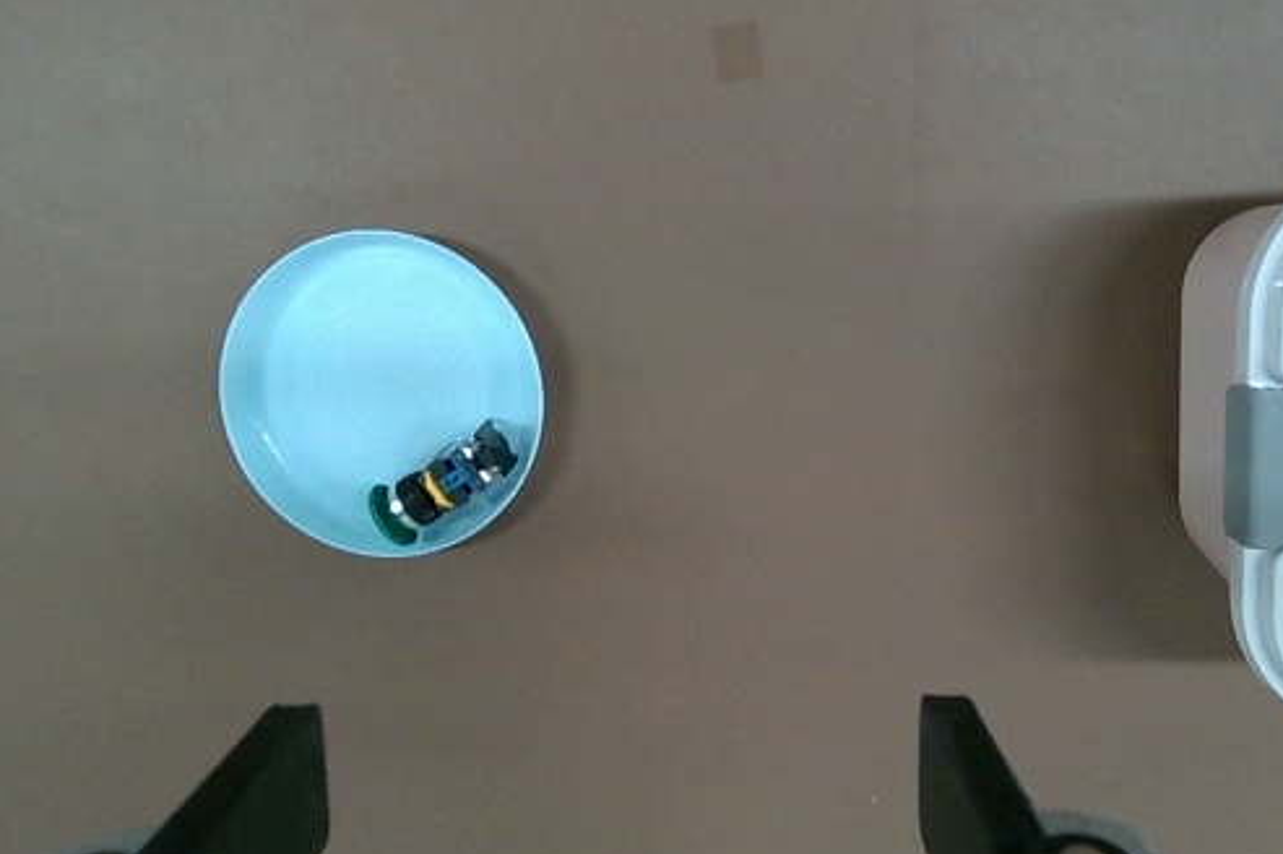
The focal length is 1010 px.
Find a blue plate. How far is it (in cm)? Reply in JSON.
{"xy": [368, 352], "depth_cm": 56.9}
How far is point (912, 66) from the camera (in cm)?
52.7
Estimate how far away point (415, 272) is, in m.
0.559
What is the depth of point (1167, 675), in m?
0.563
